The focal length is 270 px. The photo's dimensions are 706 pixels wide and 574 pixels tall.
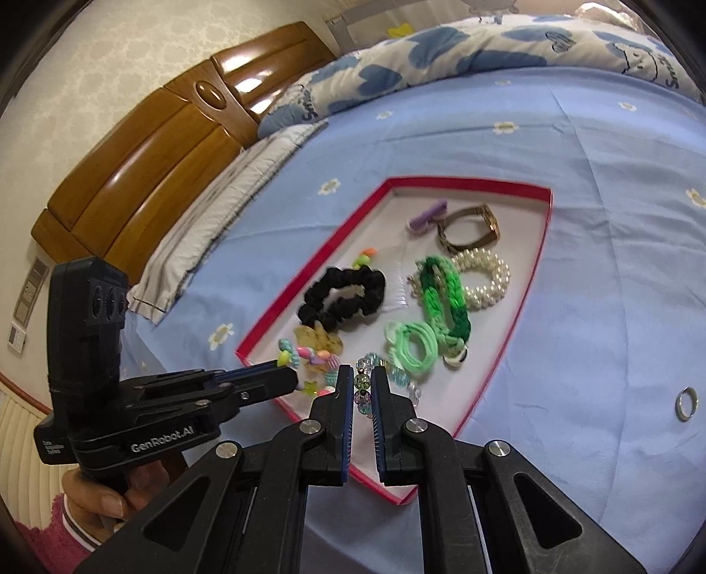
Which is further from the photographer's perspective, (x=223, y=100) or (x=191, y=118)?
(x=223, y=100)

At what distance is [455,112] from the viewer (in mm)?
417

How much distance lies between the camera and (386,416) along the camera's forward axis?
84 mm

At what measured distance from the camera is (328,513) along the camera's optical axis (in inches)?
5.74

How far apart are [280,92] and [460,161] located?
1182 millimetres

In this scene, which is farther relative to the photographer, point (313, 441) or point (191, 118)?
point (191, 118)

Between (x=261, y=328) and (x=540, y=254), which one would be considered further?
(x=261, y=328)

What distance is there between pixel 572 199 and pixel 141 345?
0.772m

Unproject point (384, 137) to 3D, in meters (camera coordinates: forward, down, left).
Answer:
(0.472, -0.333, -0.051)

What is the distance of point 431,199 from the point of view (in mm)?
301

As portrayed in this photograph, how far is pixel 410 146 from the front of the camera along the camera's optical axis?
0.402 metres

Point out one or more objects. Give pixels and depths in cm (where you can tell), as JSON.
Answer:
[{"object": "wooden headboard", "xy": [167, 128], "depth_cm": 67.5}, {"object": "pearl bracelet", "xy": [483, 280]}, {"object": "metal ring", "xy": [686, 402]}]

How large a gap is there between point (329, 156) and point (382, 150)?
15.5 cm

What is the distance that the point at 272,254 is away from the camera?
0.395 m

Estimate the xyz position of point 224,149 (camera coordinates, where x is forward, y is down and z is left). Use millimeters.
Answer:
(870, -616, 540)

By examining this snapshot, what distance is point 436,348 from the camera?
17.2cm

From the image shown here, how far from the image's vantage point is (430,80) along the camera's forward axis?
1.951 ft

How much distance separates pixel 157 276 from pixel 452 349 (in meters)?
0.655
